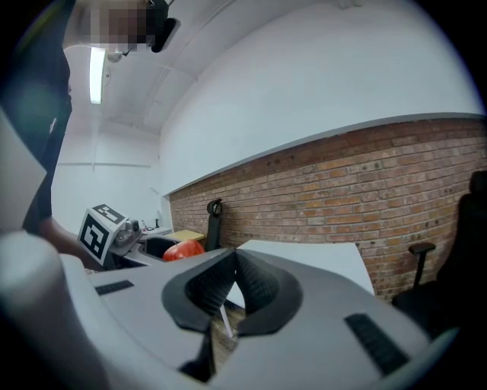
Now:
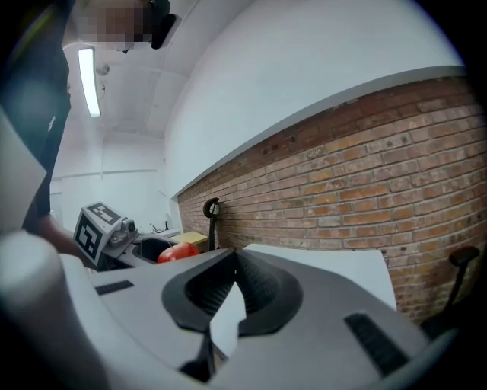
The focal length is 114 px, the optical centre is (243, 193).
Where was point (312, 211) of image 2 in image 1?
[303, 213]
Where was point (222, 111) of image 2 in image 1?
[234, 123]
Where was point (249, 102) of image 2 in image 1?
[262, 122]
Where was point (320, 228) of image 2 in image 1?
[309, 226]
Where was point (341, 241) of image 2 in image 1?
[324, 236]
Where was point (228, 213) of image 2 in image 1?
[229, 213]
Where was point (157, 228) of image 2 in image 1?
[147, 226]
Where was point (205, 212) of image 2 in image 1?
[209, 212]
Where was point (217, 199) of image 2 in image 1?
[220, 200]
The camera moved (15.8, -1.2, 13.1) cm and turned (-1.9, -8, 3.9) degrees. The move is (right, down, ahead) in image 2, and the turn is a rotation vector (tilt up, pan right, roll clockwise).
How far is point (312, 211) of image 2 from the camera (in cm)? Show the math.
Match in image 1: (303, 213)
Lens distortion: too large to triangulate
Estimated depth ≈ 52.9 cm
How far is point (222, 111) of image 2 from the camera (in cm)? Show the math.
Match in image 1: (234, 123)
Lens distortion: too large to triangulate
Estimated depth ≈ 74.0 cm
